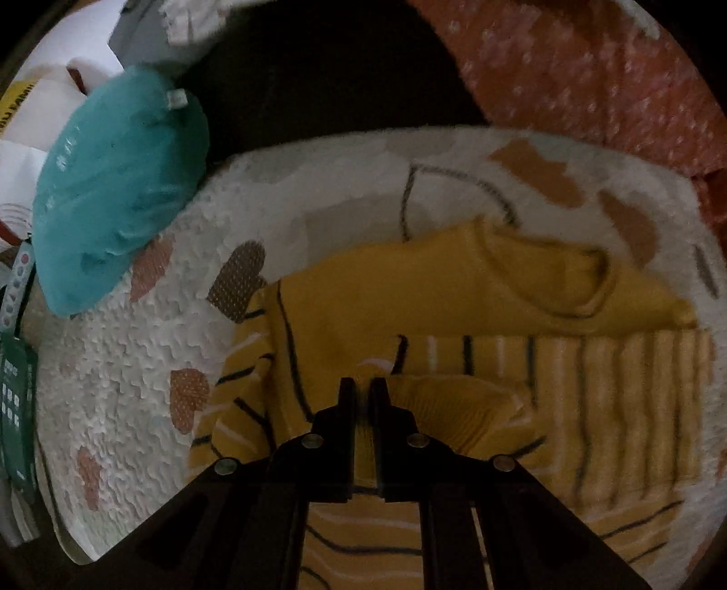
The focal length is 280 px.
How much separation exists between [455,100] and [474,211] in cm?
16.0

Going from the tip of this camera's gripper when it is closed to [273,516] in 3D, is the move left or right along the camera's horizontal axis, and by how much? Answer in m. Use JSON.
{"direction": "left", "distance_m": 0.021}

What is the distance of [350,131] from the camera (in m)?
0.291

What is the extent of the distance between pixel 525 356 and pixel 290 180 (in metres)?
0.268

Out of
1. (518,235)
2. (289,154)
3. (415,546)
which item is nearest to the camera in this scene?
(415,546)

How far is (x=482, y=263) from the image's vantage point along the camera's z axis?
6.84 inches

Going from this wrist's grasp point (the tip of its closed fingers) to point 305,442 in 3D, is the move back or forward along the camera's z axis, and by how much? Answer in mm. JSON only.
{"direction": "back", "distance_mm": 49}

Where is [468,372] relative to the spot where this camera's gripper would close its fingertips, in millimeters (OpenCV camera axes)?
(61, -2, 20)

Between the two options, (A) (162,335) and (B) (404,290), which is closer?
(B) (404,290)

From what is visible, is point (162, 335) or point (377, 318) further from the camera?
point (162, 335)

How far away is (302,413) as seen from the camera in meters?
0.162

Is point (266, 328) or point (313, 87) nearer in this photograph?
point (266, 328)

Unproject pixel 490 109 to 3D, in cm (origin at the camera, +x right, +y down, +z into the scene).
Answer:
(15.5, -24.1, 24.0)

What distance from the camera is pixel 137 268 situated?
0.274m

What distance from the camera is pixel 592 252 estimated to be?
0.167 m

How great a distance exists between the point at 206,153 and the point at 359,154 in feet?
0.631

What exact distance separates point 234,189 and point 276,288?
0.167 metres

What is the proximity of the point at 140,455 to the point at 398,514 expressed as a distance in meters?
0.263

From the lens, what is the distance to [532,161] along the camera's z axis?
22.1 cm

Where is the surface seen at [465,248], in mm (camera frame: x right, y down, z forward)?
(72, -44, 178)

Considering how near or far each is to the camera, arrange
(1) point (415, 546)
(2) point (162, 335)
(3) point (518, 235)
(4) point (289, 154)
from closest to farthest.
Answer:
(1) point (415, 546) < (3) point (518, 235) < (2) point (162, 335) < (4) point (289, 154)

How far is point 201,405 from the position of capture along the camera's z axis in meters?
0.207

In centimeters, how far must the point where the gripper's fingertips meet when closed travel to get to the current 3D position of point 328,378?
4.5

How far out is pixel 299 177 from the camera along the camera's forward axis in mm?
266

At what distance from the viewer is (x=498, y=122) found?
0.254 m

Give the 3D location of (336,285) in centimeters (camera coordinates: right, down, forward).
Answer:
(-1.5, -1.8, 19.1)

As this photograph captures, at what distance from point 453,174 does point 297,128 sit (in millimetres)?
205
